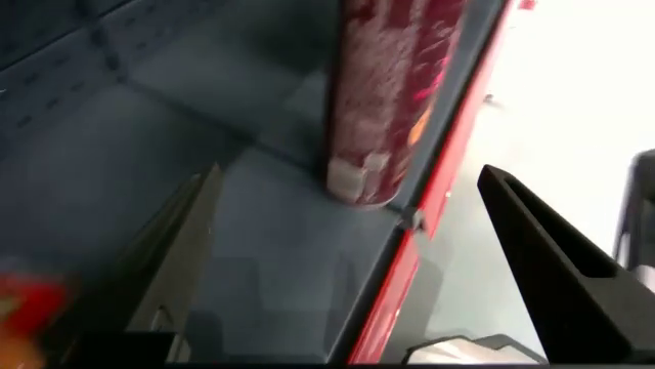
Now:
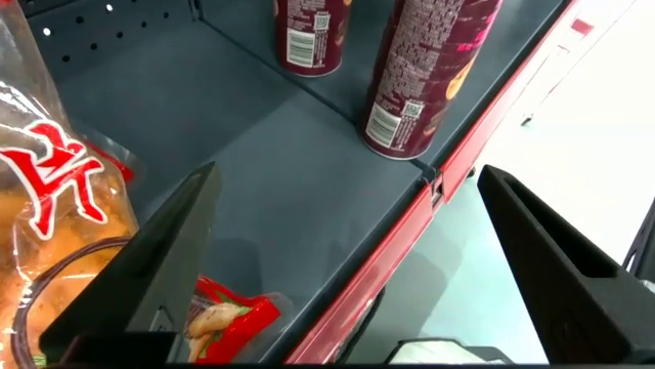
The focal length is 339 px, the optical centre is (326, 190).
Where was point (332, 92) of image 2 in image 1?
[282, 139]
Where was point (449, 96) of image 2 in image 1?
[413, 141]
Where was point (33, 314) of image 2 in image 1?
out of view
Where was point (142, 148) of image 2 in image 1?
[71, 259]
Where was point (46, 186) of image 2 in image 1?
out of view
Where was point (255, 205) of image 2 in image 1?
[217, 304]
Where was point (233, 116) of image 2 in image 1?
[176, 194]
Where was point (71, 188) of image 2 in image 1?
out of view
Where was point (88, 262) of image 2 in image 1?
out of view
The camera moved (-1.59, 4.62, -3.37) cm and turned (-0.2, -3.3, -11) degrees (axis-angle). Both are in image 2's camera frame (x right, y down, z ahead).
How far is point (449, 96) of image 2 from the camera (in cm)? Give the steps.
In image 1: (413, 141)
Lens distortion: small
Corrected for the turn = (413, 141) rotated by (0.2, 3.3, 11) degrees = (442, 159)
Parallax in y = 159 - 96 = 63 px
Pixels from centre = 159 - 190 = -31 px
Depth = (focal length × move down - pixels from centre × move ahead) / parallax = (339 × 4.62 - (-31) × (-3.37)) / 63 = (1566.18 - 104.47) / 63 = 1461.71 / 63 = 23.2 cm
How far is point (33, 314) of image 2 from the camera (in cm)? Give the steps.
In image 1: out of view, so can't triangulate
Depth by eye ≈ 13.0 cm
